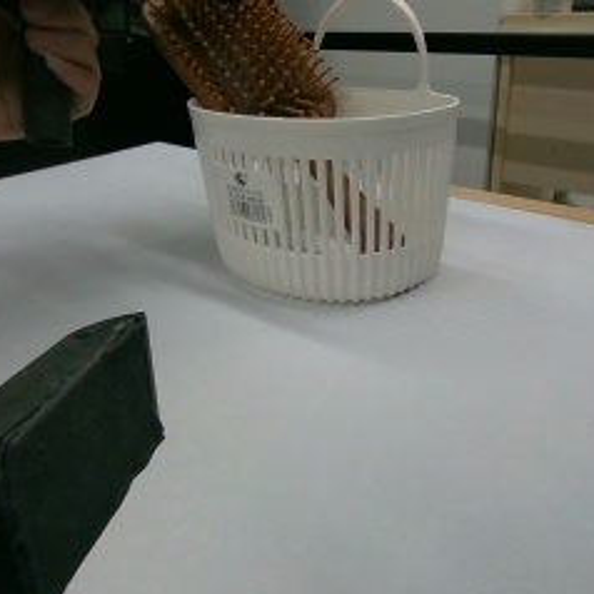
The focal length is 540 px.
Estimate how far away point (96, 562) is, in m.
0.164
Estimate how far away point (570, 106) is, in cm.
133.7
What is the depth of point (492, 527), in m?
0.173
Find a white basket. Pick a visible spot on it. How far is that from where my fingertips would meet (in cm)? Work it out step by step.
Where the fingertips would meet: pixel (398, 330), depth ≈ 11.2 cm
White basket: pixel (365, 158), depth ≈ 26.4 cm
Ahead = object depth − fingertip depth = 26.4 − 11.2 = 15.2 cm
Right of the fingertips ≈ -0.4 cm
Down from the fingertips ≈ -7.5 cm
Total distance = √(ahead² + right² + down²) = √(15.2² + (-0.4)² + (-7.5)²) = 17.0 cm
